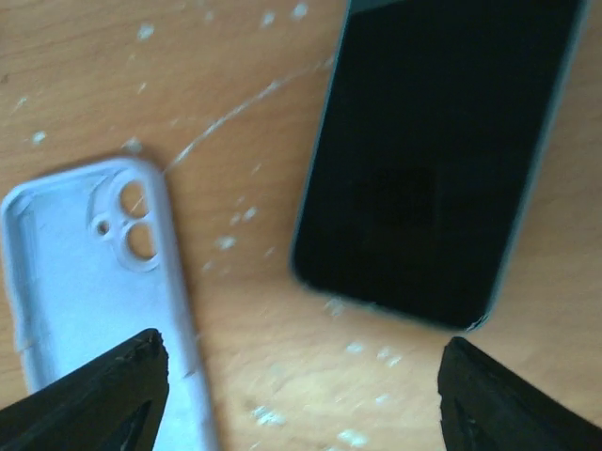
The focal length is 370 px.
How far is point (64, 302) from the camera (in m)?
0.160
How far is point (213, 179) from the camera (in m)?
0.146
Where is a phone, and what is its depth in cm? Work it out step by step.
Pixel: (442, 102)
Endpoints: (325, 108), (536, 169)
Apparent span = √((536 - 325)² + (169 - 108)²) = 220 px
Actual span ≈ 7.1 cm
Distance from the camera = focal length × actual span / apparent span = 370 × 7.1 / 220 = 11.9 cm
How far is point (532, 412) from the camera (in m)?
0.063
